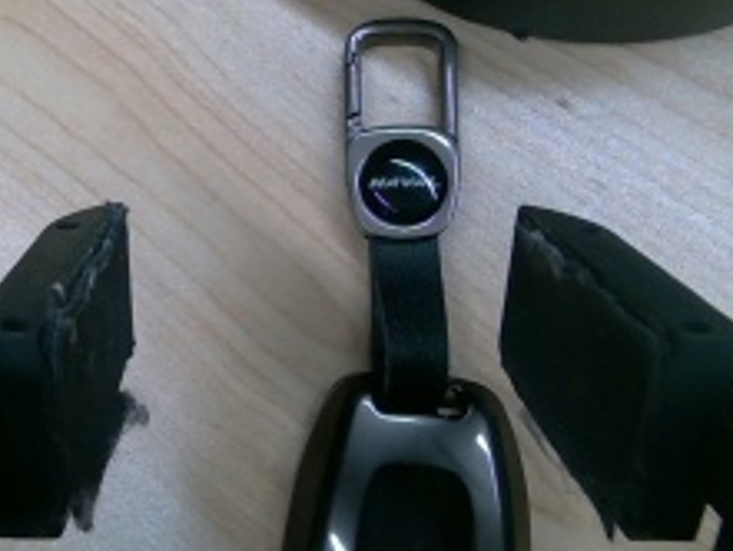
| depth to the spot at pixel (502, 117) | 143 mm |
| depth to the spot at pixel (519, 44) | 144 mm |
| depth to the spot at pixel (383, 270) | 129 mm |
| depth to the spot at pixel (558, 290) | 92 mm |
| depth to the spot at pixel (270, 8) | 139 mm |
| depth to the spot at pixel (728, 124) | 147 mm |
